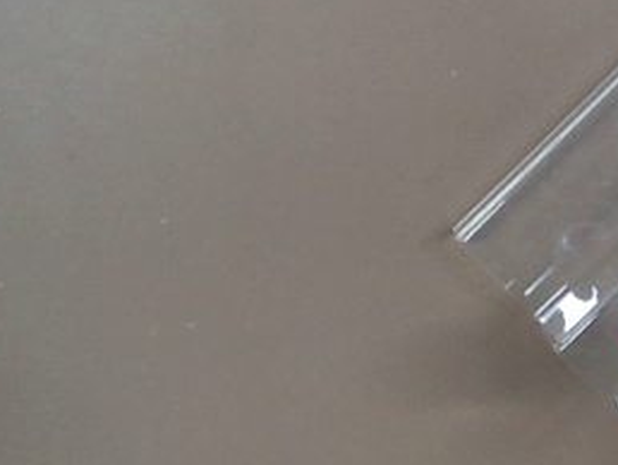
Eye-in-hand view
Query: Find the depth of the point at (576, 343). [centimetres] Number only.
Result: 61.5
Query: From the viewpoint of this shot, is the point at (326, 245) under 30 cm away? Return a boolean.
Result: false
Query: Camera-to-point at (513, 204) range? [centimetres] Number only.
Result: 61.0
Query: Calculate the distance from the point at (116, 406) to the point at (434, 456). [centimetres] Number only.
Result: 21.5
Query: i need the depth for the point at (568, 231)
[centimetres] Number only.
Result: 61.2
